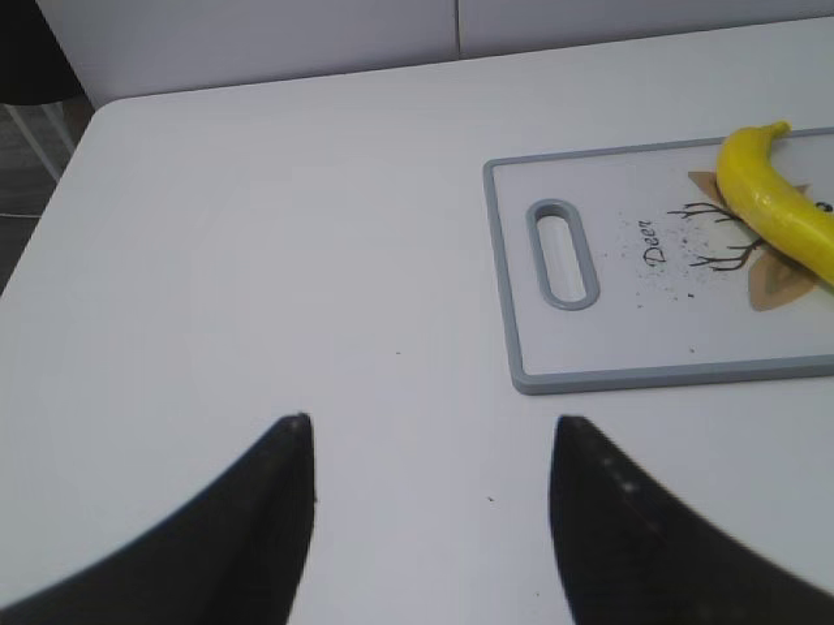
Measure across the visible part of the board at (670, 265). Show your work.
Actual size ≈ 19.4 cm
Opposite edges: (497, 282), (780, 255)
Apparent size = sqrt((780 - 497)^2 + (282 - 255)^2) = 284 px
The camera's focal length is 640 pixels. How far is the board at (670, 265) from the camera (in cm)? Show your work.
Depth = focal length * actual size / apparent size = 640 * 19.4 / 284 = 43.7 cm
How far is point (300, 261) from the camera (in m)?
0.497
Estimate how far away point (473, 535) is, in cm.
34.5
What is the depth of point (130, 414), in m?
0.419
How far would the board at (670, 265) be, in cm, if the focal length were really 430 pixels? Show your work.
Depth = focal length * actual size / apparent size = 430 * 19.4 / 284 = 29.4 cm
